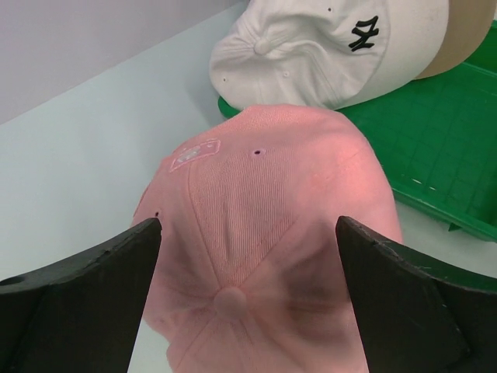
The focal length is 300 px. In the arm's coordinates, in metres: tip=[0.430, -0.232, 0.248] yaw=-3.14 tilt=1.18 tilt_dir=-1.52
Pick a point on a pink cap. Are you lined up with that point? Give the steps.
Pink cap: at (249, 198)
Where the gripper would land if lowered straight down: (247, 224)
Offset right in the picture ≈ 0.002 m
Offset up in the picture ≈ 0.013 m
Picture right, in the arm's axes = (cos(yaw), sin(yaw)) = (cos(-3.14), sin(-3.14)) = (-1.000, -0.002)
Picture up, in the arm's axes = (-sin(yaw), cos(yaw)) = (0.002, -1.000)
Move = offset right · picture right + offset up · picture up = 0.002 · (-1.000, -0.002) + 0.013 · (0.002, -1.000) = (-0.002, -0.013) m
New position = tip + move = (0.430, -0.232) + (-0.002, -0.013) = (0.428, -0.245) m
Length of the move = √((-0.002)² + (-0.013)²) = 0.013 m
Lined up (within 0.02 m)? 0.013 < 0.02, so yes
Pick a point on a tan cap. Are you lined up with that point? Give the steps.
Tan cap: at (470, 15)
Where the gripper would land if lowered straight down: (247, 224)
Offset right in the picture ≈ 0.240 m
Offset up in the picture ≈ 0.264 m
Picture right, in the arm's axes = (cos(yaw), sin(yaw)) = (cos(-3.14), sin(-3.14)) = (-1.000, -0.002)
Picture up, in the arm's axes = (-sin(yaw), cos(yaw)) = (0.002, -1.000)
Move = offset right · picture right + offset up · picture up = 0.240 · (-1.000, -0.002) + 0.264 · (0.002, -1.000) = (-0.239, -0.264) m
New position = tip + move = (0.430, -0.232) + (-0.239, -0.264) = (0.191, -0.496) m
Length of the move = √((-0.239)² + (-0.264)²) = 0.356 m
Lined up (within 0.02 m)? 0.356 ≥ 0.02, so no
